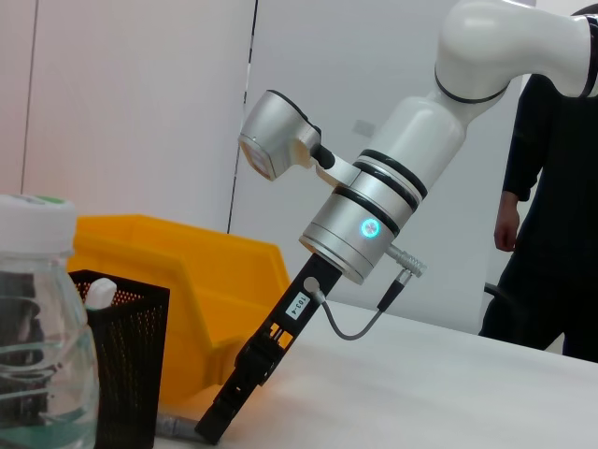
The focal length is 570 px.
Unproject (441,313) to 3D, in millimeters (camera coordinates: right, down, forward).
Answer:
(215, 126, 827)

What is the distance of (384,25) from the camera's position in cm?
83.2

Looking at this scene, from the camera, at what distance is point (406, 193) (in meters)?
0.38

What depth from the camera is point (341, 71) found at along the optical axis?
2.806 ft

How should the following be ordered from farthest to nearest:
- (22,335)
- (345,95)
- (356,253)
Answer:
1. (345,95)
2. (356,253)
3. (22,335)

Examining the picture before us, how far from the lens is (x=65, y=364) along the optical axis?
211mm

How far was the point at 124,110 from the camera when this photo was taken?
660mm

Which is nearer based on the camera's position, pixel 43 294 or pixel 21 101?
pixel 43 294

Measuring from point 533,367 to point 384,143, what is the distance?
1.374ft

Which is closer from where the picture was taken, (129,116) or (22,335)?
(22,335)

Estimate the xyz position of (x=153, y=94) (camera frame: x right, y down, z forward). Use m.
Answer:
(-0.171, -0.162, 0.703)

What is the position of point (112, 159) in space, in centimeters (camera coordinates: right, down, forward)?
(-20.7, -7.7, 65.6)

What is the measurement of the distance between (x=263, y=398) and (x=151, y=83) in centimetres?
40.9

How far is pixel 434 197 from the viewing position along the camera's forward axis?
820 millimetres

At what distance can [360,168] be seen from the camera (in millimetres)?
392

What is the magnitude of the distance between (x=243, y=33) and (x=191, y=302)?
573 millimetres

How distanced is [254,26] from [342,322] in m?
0.48

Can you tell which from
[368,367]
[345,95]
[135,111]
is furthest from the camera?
[345,95]

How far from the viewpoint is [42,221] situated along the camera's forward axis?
19.9 cm

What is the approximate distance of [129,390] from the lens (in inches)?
13.63

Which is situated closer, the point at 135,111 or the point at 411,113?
the point at 411,113

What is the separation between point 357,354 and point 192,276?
20.3 cm

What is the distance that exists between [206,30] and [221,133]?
15.1 centimetres
